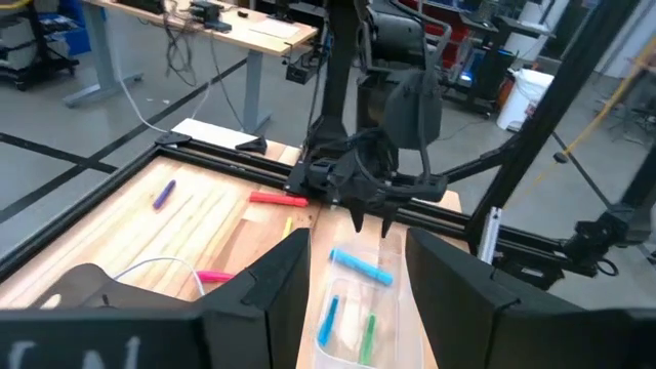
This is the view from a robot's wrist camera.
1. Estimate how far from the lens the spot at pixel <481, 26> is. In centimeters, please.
344.8 cm.
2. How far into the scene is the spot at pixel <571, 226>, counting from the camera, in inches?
97.2 in.
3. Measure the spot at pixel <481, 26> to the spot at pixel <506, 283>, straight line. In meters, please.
4.090 m.
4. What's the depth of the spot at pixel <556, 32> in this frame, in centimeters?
352.8 cm.
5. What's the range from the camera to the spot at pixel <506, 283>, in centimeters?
6.8 cm.
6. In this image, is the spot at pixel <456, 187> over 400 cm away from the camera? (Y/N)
N.
